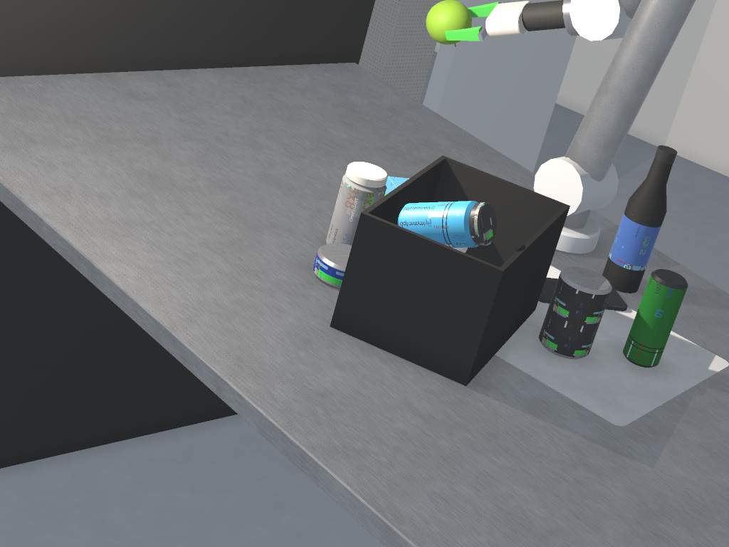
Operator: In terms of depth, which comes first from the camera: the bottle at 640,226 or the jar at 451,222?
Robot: The jar
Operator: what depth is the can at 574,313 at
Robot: Around 2.15 meters
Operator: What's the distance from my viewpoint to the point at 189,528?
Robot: Around 3.00 meters
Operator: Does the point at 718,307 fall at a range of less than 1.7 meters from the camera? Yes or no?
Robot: No
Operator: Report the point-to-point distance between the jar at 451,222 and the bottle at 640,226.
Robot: Around 0.47 meters
